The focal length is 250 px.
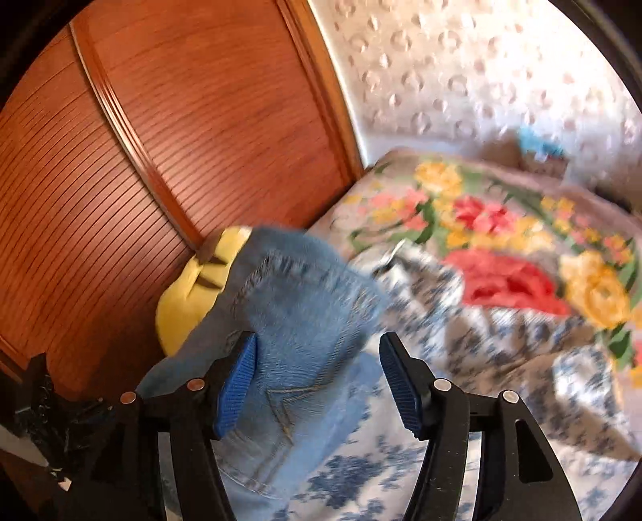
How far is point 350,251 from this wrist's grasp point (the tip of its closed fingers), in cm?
57.5

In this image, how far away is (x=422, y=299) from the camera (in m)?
0.476

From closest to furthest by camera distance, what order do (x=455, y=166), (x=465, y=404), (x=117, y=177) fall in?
(x=465, y=404) < (x=117, y=177) < (x=455, y=166)

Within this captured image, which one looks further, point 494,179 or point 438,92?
point 438,92

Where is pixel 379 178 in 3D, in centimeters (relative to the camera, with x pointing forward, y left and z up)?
(93.3, -24.2, 38.3)

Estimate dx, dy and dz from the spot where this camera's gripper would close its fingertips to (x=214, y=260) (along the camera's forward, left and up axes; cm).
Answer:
(41.7, 24.0, 7.1)

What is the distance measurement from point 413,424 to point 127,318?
71.0 centimetres

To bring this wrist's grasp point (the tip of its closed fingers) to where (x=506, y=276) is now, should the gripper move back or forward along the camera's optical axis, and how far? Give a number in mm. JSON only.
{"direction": "forward", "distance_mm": 380}

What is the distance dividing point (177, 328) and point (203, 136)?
1.596 ft

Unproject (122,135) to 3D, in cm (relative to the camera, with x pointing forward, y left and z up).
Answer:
(37.8, 44.9, 32.0)

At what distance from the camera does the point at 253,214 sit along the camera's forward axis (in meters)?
0.751

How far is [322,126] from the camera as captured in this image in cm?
83.9

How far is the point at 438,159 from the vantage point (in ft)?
2.971

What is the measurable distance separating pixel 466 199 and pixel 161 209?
923 millimetres

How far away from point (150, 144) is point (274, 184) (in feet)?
1.391

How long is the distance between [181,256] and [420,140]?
162.1cm

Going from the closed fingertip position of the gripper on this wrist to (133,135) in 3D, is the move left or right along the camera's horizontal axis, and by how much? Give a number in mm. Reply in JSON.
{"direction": "left", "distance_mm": 430}

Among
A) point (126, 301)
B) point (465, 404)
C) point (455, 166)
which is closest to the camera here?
point (465, 404)

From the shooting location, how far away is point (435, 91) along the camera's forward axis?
1116 mm

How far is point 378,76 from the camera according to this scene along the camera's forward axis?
1.239m

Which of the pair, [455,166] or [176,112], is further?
[455,166]

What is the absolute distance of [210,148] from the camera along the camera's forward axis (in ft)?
1.874

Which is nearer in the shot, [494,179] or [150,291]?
[150,291]

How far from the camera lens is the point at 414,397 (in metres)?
0.076

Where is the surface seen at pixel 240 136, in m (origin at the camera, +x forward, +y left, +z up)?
(0.624, 0.225, 0.400)

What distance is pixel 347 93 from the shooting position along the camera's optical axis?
146.9cm

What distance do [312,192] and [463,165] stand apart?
2.052 ft
